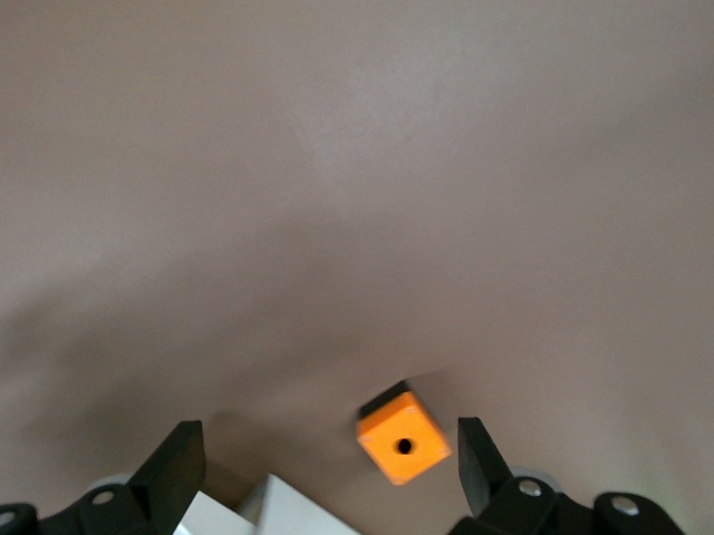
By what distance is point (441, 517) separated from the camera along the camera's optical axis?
1.926 feet

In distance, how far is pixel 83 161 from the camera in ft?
1.53

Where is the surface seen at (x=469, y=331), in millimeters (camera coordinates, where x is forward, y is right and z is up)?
(526, 133, -76)

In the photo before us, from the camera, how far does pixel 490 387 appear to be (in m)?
0.54

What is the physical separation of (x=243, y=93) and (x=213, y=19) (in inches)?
3.00

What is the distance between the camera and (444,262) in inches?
19.88

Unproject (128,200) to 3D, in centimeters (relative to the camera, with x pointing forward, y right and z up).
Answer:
(47.7, -25.7, 7.7)

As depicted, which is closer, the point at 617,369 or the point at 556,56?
the point at 556,56

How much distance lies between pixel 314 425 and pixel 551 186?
0.41 meters

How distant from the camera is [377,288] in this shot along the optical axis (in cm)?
51.0

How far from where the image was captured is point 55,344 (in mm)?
512

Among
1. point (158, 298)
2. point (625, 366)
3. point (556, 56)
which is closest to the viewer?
point (556, 56)

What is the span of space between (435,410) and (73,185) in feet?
1.64

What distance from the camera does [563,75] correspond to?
0.46 meters

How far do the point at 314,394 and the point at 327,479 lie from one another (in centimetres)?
12.7

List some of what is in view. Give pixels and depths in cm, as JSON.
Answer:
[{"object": "orange box", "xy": [404, 444], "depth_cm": 49.8}]

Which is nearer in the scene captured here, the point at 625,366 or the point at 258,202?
the point at 258,202

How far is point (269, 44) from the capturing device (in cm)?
44.5
